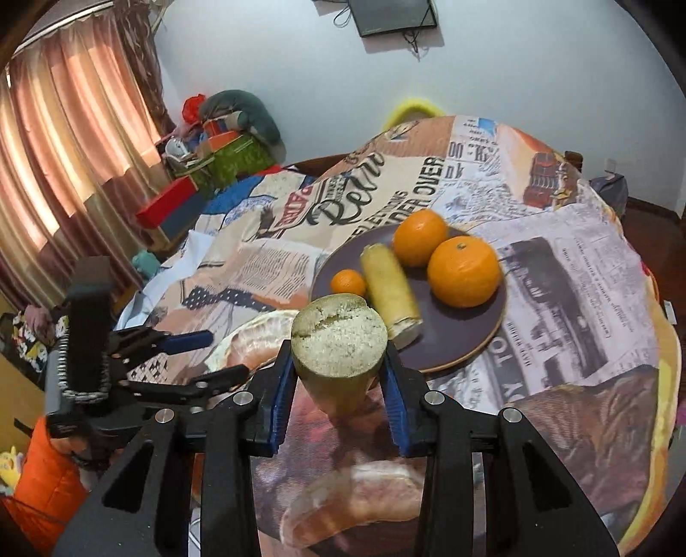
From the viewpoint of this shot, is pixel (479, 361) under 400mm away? Yes.
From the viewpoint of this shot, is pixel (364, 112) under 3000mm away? Yes.
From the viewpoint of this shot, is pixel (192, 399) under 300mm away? Yes.
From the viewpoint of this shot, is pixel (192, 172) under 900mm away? No.
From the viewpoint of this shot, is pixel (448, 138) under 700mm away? Yes.
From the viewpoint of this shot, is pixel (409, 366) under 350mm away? Yes.
